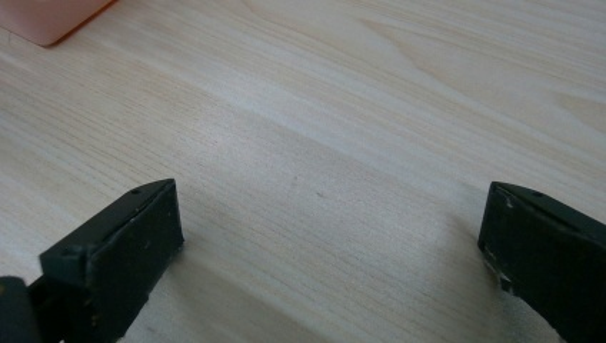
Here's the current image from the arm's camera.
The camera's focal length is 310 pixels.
**Find the depth of the surface at (x=250, y=153).
[A] 21.9 centimeters
[B] 11.5 centimeters**
B

**Which is the more faraway one, the surface at (x=363, y=287) or the surface at (x=552, y=72)?
[A] the surface at (x=552, y=72)
[B] the surface at (x=363, y=287)**
A

**Checking: how far is the surface at (x=435, y=262) from my camera right now?
[A] 6.1 centimeters
[B] 9.7 centimeters
[C] 24.1 centimeters
[D] 15.3 centimeters**
B

**Is the distance from the camera to the surface at (x=450, y=197) smaller than the distance from the camera to the surface at (x=509, y=267)?
[A] Yes
[B] No**
B

